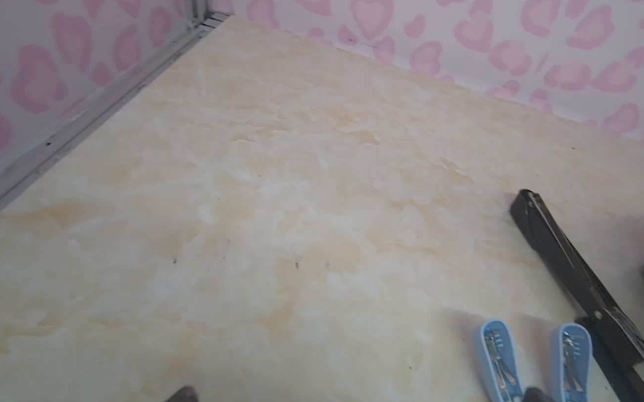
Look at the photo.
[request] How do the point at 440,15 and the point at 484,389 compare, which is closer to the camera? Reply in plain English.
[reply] The point at 484,389, I think.
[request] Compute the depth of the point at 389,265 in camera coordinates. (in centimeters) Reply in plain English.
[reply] 29.8 cm or so.
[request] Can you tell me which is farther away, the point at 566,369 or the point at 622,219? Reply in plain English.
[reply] The point at 622,219 lies farther out.
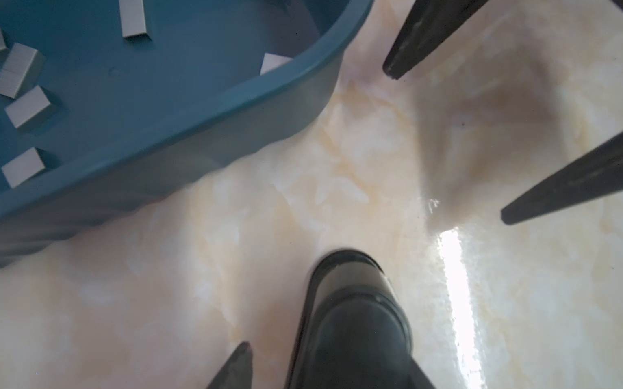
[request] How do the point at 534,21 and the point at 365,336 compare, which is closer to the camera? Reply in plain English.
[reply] The point at 365,336, I think.
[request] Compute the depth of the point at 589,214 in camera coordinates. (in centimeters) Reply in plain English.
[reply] 13.1 cm or so.
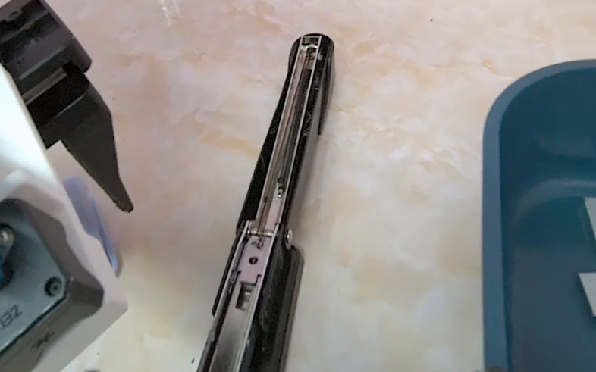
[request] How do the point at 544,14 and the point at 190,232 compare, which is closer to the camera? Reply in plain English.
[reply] The point at 190,232, I think.
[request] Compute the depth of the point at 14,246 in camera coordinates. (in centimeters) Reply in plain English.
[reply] 12.4 cm or so.
